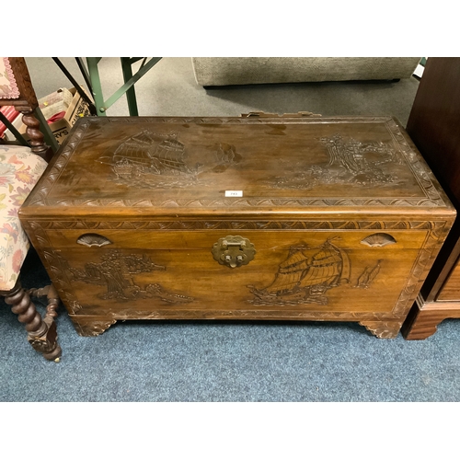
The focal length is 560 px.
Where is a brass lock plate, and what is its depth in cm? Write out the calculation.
Position in the image: (234, 251)
Edges: (212, 251), (255, 251)
Size in pixels = 255 − 212 = 43 px
Actual size ≈ 10.3 cm
Depth = focal length × actual size ÷ size in pixels = 560 × 10.3 ÷ 43 = 134.1 cm
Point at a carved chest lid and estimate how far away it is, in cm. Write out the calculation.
Position in the image: (235, 168)
Edges: (43, 176), (426, 168)
Size in pixels = √((426 − 43)² + (176 − 168)²) = 383 px
Actual size ≈ 94.4 cm
Depth = focal length × actual size ÷ size in pixels = 560 × 94.4 ÷ 383 = 138.0 cm
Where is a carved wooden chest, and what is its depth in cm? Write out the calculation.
Position in the image: (237, 219)
Edges: (20, 215), (451, 223)
Size in pixels = √((451 − 20)² + (223 − 215)²) = 431 px
Actual size ≈ 105.7 cm
Depth = focal length × actual size ÷ size in pixels = 560 × 105.7 ÷ 431 = 137.3 cm
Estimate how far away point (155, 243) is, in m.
1.32
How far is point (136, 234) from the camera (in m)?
1.30
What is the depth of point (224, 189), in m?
1.31
